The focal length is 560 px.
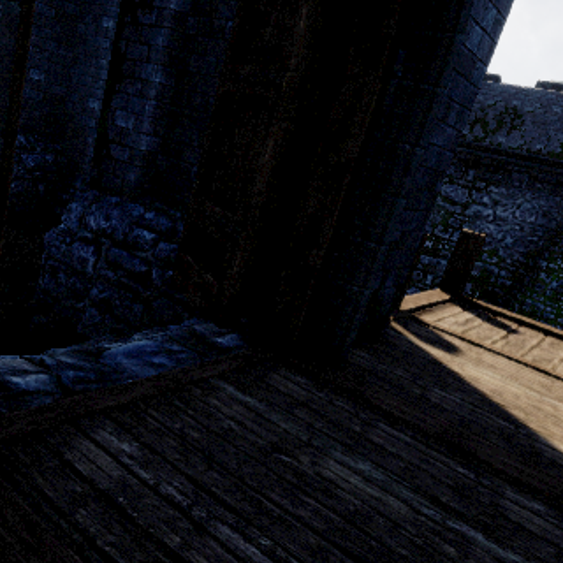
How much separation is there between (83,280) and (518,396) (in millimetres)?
4597

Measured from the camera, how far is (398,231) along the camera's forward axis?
5.25 meters

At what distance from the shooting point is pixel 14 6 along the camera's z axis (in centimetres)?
144

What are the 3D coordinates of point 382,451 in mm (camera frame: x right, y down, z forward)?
(586, 1062, 3595)

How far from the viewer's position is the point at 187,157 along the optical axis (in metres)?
6.40

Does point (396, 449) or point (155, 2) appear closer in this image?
point (396, 449)

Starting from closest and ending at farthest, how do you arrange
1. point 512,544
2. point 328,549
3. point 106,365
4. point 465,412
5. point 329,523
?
point 328,549
point 329,523
point 512,544
point 106,365
point 465,412

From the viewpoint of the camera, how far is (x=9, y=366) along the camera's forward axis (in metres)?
3.05

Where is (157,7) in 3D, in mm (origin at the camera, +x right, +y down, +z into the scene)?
(-1390, -2937, 6126)

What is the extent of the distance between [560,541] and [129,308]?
435 centimetres

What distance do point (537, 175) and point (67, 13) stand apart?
2108 centimetres

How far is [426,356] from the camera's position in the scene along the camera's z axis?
5858mm

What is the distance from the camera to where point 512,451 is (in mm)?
4258

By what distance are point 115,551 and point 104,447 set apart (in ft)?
2.31

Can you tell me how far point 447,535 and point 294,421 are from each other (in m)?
1.06

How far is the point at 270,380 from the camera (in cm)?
409

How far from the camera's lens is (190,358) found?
13.3 ft

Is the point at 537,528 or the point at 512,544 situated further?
the point at 537,528

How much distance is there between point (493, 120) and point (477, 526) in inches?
1026

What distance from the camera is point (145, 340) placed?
4.12 m

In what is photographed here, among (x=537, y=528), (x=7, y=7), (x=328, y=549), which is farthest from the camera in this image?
(x=537, y=528)

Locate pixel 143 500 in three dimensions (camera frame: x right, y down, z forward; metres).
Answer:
(-0.62, 0.98, 2.38)

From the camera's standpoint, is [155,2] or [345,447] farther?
[155,2]
